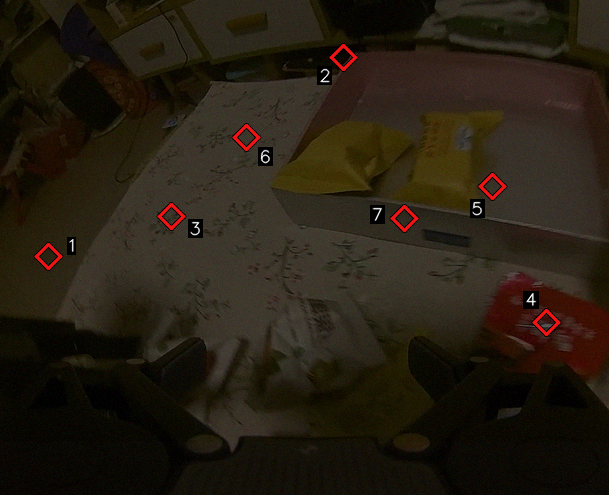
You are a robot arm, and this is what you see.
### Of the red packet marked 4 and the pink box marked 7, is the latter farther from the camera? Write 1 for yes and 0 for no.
1

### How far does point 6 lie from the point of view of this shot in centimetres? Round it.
37 centimeters.

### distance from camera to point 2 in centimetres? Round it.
75 centimeters.

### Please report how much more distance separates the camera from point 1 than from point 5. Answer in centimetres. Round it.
84 centimeters.

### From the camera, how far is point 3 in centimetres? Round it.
33 centimeters.

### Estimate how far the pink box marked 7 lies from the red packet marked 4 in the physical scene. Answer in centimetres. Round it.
11 centimeters.

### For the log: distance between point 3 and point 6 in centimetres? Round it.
12 centimeters.

